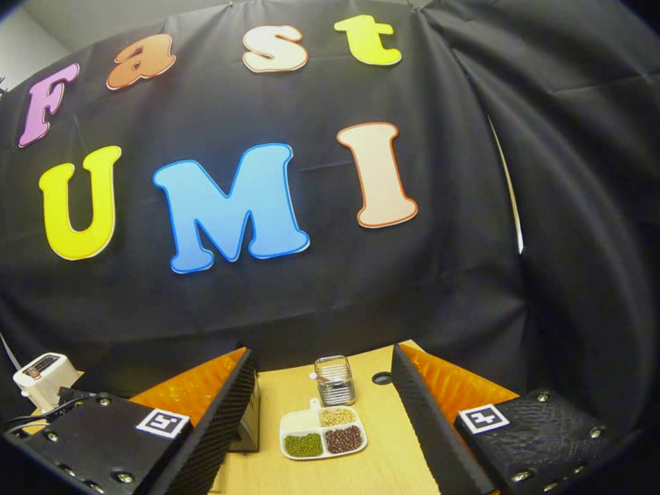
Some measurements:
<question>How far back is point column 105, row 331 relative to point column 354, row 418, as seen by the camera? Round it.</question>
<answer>11cm.</answer>
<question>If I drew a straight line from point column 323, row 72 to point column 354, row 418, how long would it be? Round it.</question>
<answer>97cm.</answer>
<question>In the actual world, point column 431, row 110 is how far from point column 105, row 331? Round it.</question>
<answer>122cm.</answer>
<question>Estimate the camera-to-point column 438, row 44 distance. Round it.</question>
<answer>69cm.</answer>
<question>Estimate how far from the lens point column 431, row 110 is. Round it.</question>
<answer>72cm.</answer>
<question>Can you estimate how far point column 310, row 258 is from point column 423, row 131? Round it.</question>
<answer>53cm.</answer>
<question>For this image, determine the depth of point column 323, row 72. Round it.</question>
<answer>65cm.</answer>
